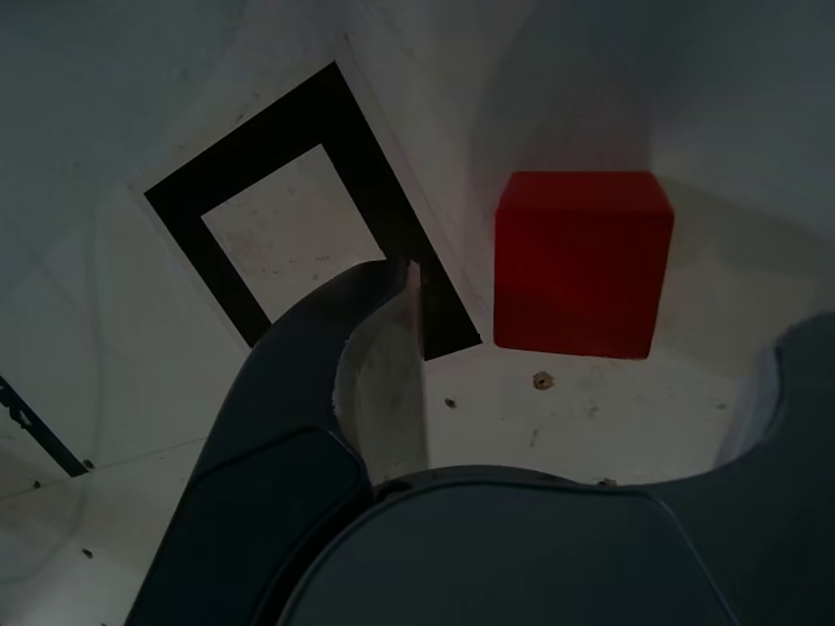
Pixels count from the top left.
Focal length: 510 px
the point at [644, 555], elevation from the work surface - 12 cm
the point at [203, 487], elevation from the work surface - 12 cm
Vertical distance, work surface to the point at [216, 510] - 12 cm
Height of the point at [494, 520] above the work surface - 12 cm
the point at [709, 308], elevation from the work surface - 0 cm
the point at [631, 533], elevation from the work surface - 12 cm
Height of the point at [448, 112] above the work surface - 0 cm
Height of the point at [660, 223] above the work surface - 5 cm
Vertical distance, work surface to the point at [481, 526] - 12 cm
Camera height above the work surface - 16 cm
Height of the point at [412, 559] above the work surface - 13 cm
